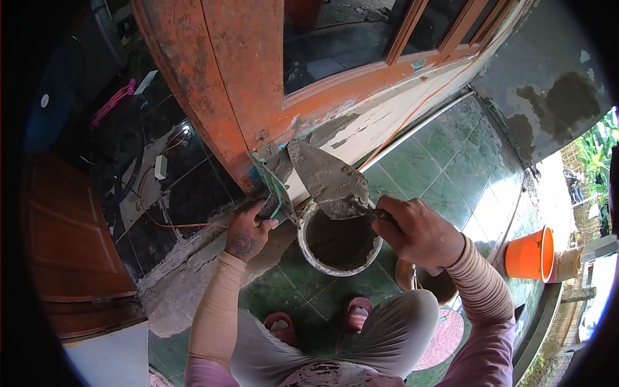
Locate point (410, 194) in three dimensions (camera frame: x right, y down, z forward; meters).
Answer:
(0.396, 0.014, 0.851)

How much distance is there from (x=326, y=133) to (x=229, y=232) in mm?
253

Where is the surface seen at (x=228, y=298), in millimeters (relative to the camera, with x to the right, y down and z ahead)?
(-168, 190, 281)

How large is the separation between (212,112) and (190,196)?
2.379 ft

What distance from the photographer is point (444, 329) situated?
65.2 centimetres

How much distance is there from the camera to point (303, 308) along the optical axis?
0.65m

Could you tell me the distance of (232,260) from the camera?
0.30 m

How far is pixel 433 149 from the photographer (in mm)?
965

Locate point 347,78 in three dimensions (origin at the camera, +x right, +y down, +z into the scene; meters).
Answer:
(0.036, -0.174, 0.270)

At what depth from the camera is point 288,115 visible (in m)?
0.26

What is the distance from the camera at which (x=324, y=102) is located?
29.1cm

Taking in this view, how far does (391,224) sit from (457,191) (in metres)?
0.92

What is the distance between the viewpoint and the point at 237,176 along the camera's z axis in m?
0.30

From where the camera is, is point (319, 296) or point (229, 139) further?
point (319, 296)

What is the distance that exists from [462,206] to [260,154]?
3.415 ft

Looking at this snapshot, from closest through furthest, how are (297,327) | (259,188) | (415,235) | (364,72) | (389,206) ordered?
(415,235) → (389,206) → (364,72) → (259,188) → (297,327)

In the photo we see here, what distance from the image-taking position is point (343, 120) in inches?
14.41

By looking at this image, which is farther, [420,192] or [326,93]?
[420,192]

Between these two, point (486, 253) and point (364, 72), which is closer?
point (364, 72)

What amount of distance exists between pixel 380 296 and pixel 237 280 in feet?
2.00

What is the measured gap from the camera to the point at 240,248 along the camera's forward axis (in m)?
0.31

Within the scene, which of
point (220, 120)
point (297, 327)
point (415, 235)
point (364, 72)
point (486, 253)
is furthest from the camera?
point (486, 253)

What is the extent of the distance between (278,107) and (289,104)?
2.0 centimetres
